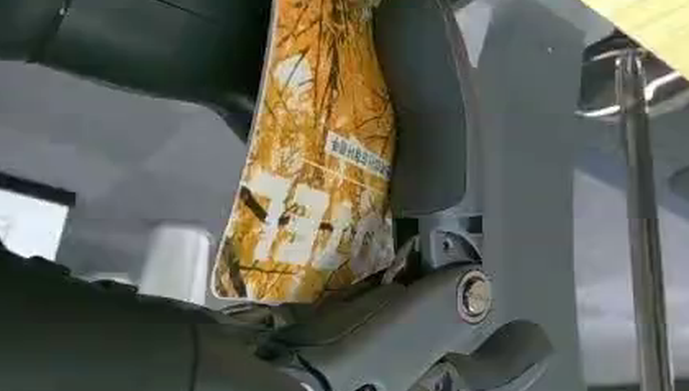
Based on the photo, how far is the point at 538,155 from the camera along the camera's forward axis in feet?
4.289

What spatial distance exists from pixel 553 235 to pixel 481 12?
473 millimetres

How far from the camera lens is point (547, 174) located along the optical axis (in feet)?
4.267

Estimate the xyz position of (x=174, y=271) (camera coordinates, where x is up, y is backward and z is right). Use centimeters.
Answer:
(-28.9, -278.6, -64.1)

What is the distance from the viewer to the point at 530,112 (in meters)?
1.334

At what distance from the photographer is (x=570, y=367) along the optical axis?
116.4 cm

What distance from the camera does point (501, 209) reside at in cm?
120.7

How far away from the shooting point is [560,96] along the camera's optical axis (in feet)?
4.584

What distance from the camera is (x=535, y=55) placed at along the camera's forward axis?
54.81 inches

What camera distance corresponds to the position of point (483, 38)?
1468 millimetres

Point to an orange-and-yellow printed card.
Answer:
[320,68]

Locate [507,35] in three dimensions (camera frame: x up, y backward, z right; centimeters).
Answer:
(31.9, -138.3, 32.6)
